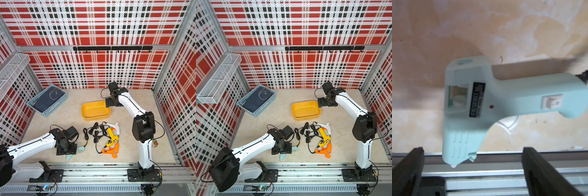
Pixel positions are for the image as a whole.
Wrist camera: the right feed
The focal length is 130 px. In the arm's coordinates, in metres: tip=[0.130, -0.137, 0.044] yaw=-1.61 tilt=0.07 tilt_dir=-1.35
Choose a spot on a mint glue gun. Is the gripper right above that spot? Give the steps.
Mint glue gun: pixel (505, 97)
Spot straight below the gripper: (471, 138)
Error right in the picture: about 0.025 m
Error up in the picture: about 0.037 m
Picture right, in the arm's axes = (cos(yaw), sin(yaw)) = (cos(-1.61), sin(-1.61)) = (-0.039, -0.999)
Picture up, in the arm's axes = (-sin(yaw), cos(yaw)) = (0.999, -0.039)
Move = error right * picture right + error up * picture up = 0.025 * (-0.039, -0.999) + 0.037 * (0.999, -0.039) = (0.036, -0.026) m
Goal = tip + move = (0.130, -0.137) + (0.036, -0.026) = (0.166, -0.163) m
Length of the move = sqrt(0.036^2 + (-0.026)^2) = 0.044 m
Lined up (within 0.02 m)? 0.044 >= 0.02, so no
